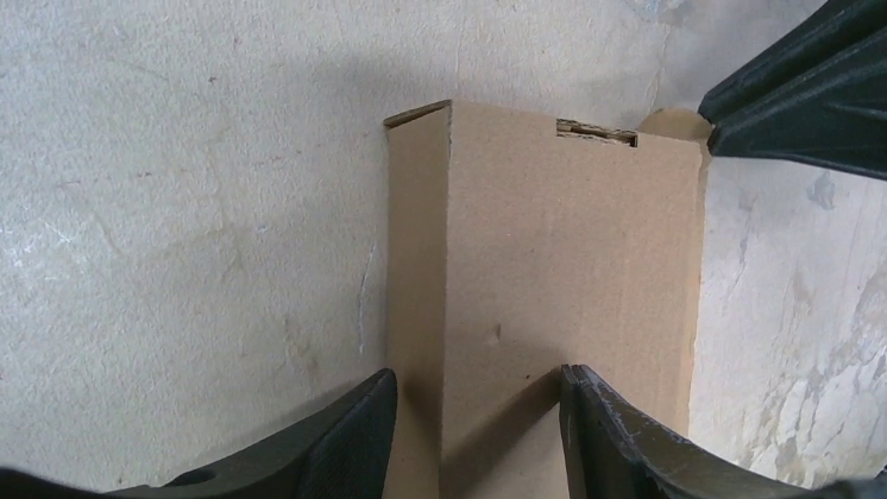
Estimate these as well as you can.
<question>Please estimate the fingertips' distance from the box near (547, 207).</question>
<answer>5 centimetres</answer>
